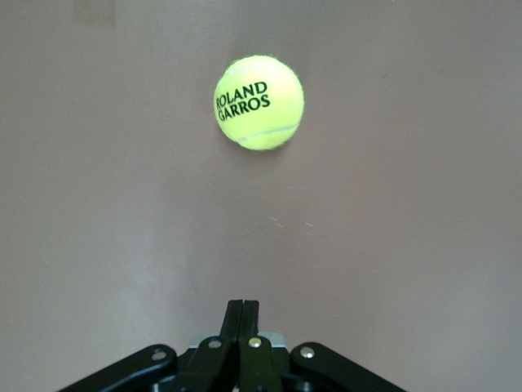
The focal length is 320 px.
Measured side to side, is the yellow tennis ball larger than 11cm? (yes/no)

no

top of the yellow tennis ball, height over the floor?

6.4cm

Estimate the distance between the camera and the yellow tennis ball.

21.0cm

